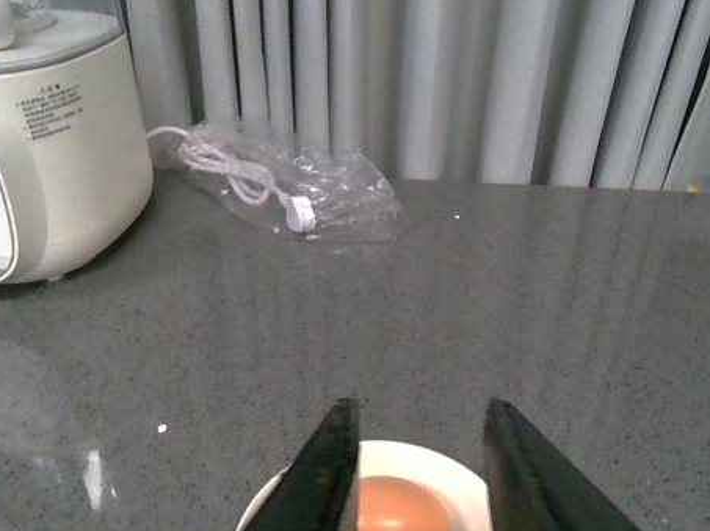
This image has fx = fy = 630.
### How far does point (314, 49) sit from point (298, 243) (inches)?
8.0 inches

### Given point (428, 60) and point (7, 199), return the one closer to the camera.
point (7, 199)

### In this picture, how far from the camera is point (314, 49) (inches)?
24.2 inches

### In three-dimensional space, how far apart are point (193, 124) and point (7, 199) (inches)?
12.0 inches

